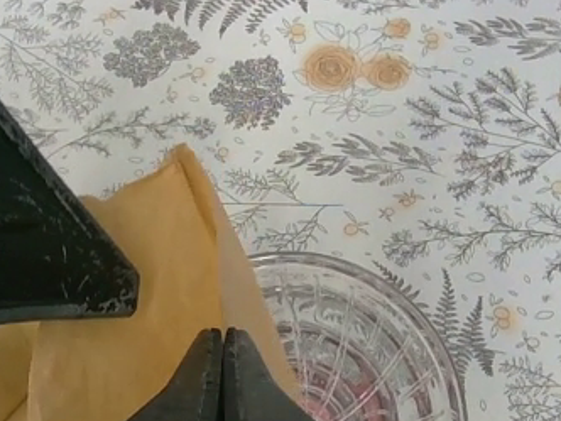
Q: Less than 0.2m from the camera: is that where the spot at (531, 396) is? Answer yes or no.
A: no
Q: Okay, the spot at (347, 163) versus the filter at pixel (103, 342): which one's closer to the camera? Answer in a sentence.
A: Between the filter at pixel (103, 342) and the spot at (347, 163), the nearer to the camera turns out to be the filter at pixel (103, 342).
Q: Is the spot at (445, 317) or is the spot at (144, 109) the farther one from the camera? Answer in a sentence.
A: From the camera's viewpoint, the farther of the spot at (445, 317) and the spot at (144, 109) is the spot at (144, 109).
